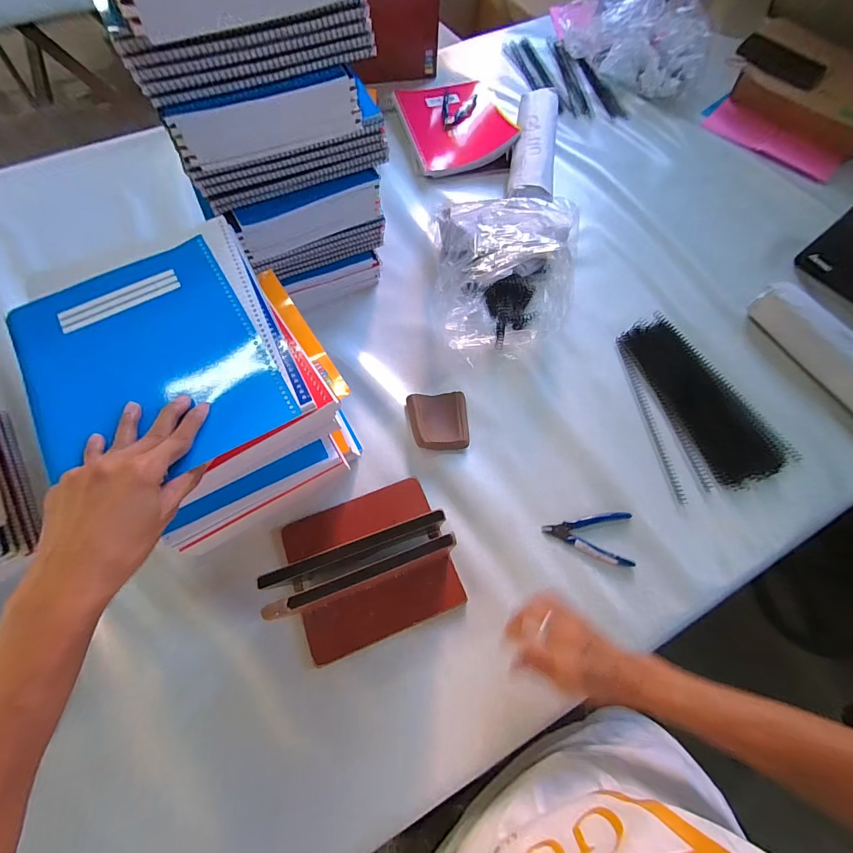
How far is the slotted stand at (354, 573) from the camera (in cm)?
44.8
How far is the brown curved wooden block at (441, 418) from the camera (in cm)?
57.4
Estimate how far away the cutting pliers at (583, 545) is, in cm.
52.2
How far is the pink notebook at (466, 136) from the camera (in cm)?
82.6
